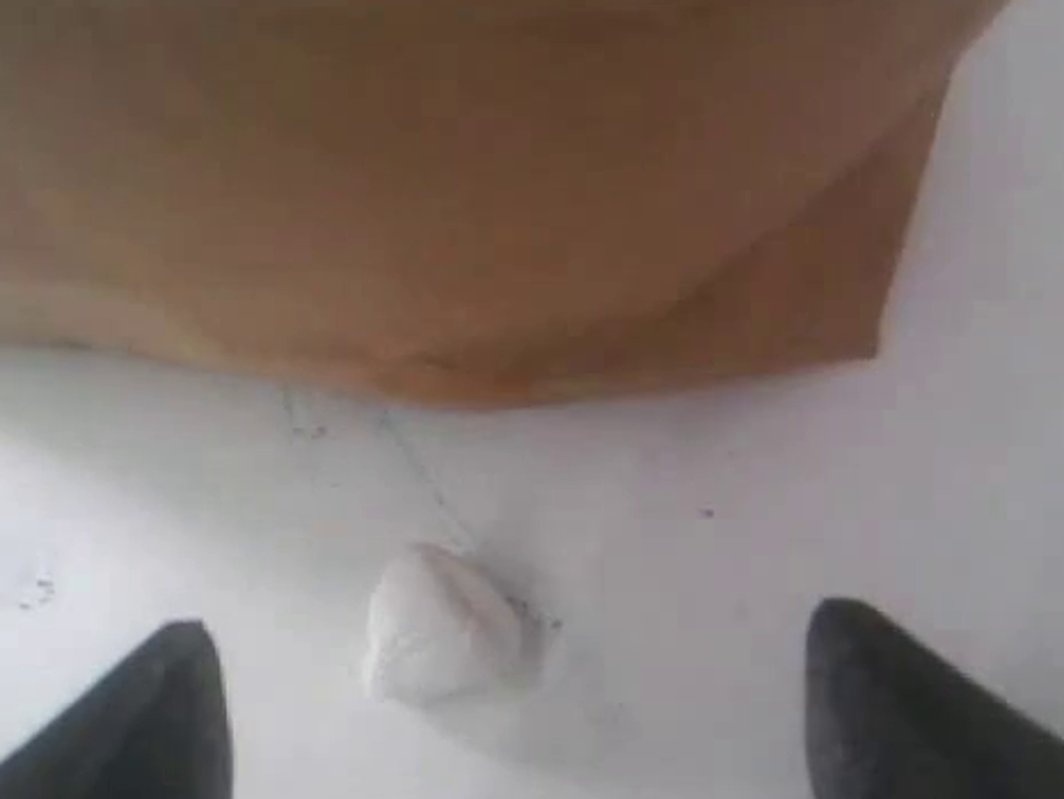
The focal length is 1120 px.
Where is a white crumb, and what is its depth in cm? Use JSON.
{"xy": [442, 628], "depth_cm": 16.8}
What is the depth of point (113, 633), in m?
0.18
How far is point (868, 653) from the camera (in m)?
0.10
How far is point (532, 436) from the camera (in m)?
0.19
